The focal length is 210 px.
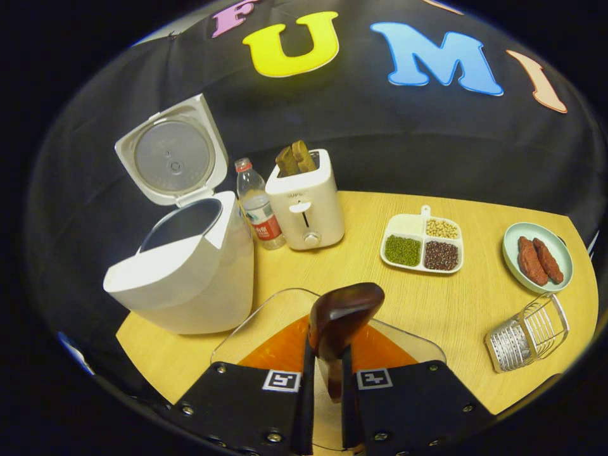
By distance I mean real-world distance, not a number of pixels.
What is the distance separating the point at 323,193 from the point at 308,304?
214 mm

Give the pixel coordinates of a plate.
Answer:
(536, 256)

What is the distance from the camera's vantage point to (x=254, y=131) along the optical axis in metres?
0.65

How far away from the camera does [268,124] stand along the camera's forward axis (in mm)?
604

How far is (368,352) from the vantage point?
82 millimetres

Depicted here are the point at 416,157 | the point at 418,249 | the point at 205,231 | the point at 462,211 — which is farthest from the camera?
the point at 416,157

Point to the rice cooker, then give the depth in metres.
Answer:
(185, 253), 0.195 metres

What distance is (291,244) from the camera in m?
0.42

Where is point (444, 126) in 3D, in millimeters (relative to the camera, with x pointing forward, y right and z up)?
(380, 364, 316)

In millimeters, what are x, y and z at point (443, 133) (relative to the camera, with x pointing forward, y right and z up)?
(395, 365, 294)

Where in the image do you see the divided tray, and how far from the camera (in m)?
[422, 244], 0.333 m

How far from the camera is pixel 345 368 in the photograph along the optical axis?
70 mm

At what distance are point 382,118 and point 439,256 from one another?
42.9 cm

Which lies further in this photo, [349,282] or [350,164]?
[350,164]

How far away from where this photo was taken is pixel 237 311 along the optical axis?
0.874 feet

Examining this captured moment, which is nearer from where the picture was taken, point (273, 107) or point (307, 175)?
point (307, 175)

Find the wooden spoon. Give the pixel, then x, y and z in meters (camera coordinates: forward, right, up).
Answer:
(338, 316), at (0.070, 0.012, -0.038)

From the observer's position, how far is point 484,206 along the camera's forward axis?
0.37m

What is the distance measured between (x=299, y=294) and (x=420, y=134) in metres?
0.54

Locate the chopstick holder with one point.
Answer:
(524,335)

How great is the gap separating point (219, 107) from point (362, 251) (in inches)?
30.02

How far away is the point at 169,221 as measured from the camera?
386mm

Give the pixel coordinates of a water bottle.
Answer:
[254, 206]
